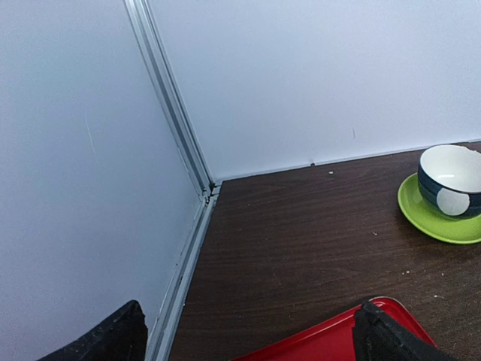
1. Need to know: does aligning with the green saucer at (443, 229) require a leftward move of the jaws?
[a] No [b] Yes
a
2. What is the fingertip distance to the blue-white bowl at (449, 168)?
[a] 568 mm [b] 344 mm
b
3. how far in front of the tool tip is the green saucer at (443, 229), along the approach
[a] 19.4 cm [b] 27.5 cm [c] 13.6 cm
c
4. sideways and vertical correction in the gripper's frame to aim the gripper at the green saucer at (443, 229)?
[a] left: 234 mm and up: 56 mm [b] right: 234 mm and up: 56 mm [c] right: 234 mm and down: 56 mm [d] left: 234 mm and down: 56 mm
c
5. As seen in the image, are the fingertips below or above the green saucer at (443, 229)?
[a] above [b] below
b
